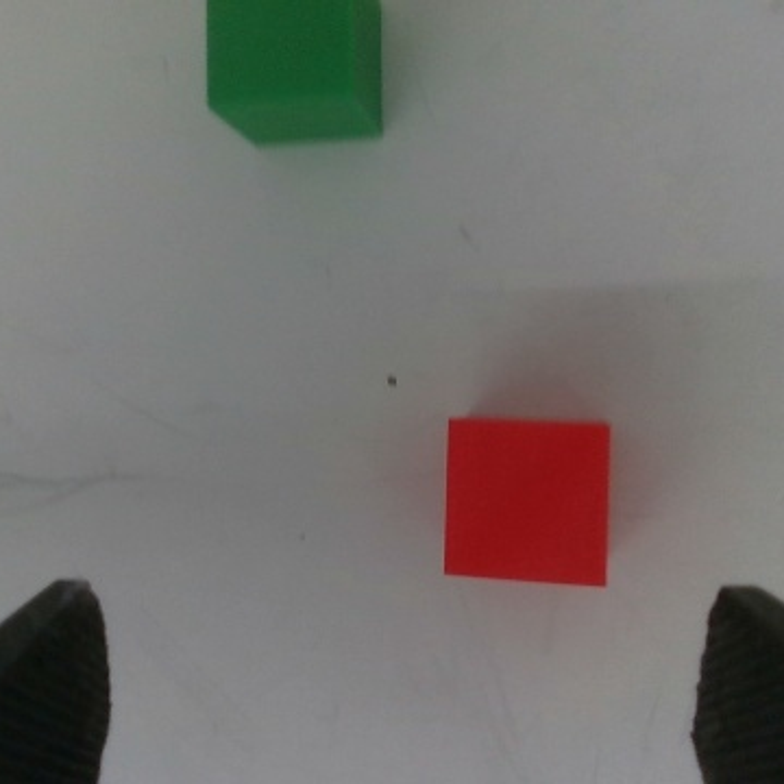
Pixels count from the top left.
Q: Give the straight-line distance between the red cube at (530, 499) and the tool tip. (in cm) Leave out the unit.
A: 18.8
